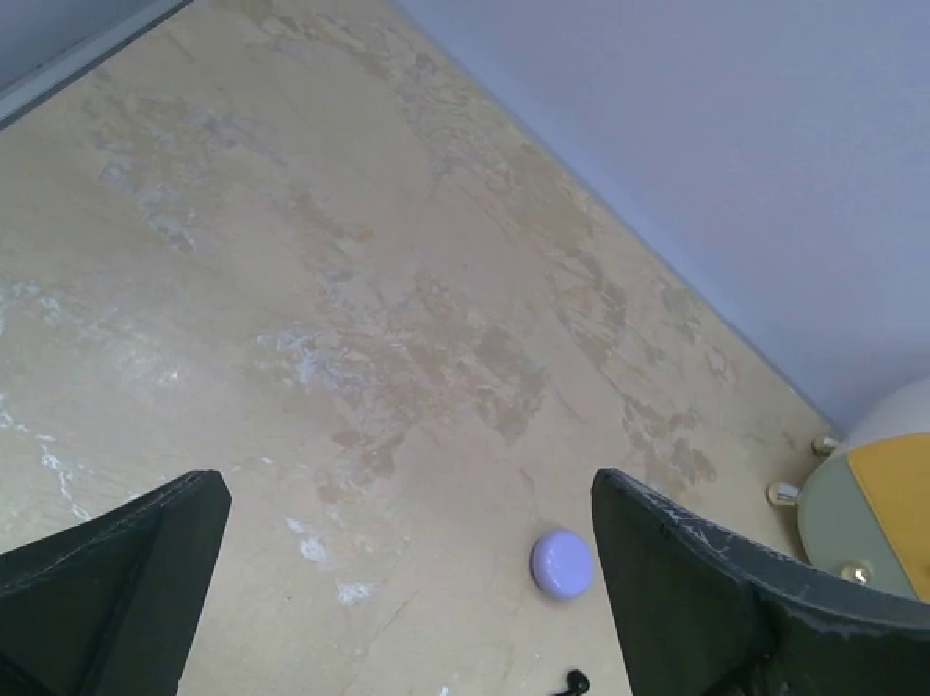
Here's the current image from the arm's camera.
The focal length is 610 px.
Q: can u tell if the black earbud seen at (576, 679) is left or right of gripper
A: right
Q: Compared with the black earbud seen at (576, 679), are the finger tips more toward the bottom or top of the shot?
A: top
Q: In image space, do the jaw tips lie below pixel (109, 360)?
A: yes
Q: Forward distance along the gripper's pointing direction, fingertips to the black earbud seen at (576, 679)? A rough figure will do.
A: 5 cm
